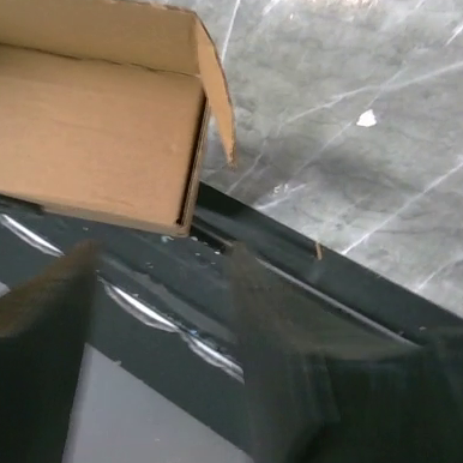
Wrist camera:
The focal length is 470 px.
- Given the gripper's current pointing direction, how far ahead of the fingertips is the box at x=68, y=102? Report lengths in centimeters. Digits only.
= 6.0
